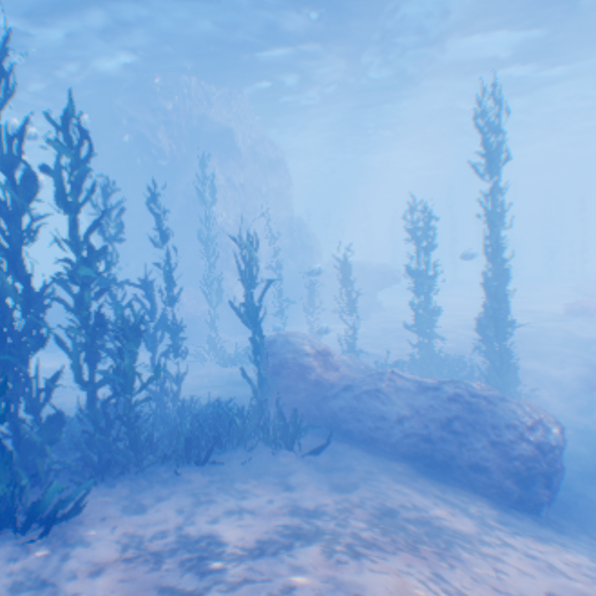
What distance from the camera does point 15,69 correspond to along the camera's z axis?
24.0m

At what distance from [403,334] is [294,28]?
13.3m

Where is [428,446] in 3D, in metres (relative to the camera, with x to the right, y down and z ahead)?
(2.38, 2.84, 11.52)

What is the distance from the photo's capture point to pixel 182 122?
1093 inches

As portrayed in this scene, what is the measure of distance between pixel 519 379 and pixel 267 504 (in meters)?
13.2

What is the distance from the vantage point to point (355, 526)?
24.0 ft

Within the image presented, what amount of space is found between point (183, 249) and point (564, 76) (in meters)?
24.6

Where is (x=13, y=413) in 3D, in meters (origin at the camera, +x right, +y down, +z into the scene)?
(-4.51, 1.84, 8.52)

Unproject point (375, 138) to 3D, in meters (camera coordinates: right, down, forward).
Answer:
(5.94, -13.05, 49.78)

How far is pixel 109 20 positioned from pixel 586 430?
2017 cm

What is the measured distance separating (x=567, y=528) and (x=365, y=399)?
406cm

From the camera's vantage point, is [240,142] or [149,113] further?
[240,142]

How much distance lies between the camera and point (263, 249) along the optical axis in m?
30.5

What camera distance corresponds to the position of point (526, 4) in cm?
2504

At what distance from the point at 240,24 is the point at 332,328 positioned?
13899 mm

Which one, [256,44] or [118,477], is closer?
[118,477]

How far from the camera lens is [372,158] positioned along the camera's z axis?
197 feet

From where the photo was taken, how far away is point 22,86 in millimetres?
26178

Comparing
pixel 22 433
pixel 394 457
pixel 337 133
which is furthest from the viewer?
pixel 337 133

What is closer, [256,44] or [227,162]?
[256,44]

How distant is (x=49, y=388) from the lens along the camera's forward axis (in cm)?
920

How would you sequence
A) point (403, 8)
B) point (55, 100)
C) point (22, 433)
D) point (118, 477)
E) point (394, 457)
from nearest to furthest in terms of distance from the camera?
point (22, 433) < point (118, 477) < point (394, 457) < point (403, 8) < point (55, 100)

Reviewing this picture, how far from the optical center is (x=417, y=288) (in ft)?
60.3
